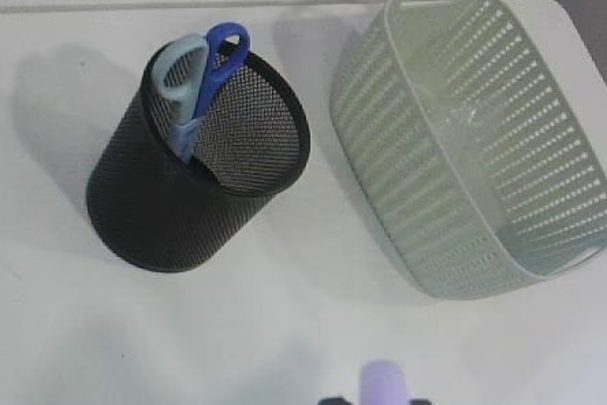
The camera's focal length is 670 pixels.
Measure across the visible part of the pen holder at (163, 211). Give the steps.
Actual span ≈ 12.6 cm
Edge pixels: (147, 268), (256, 56)
Span in the image = √((256 - 147)² + (268 - 56)²) = 238 px
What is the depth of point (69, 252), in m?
0.35
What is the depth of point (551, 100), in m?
0.50
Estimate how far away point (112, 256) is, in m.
0.36
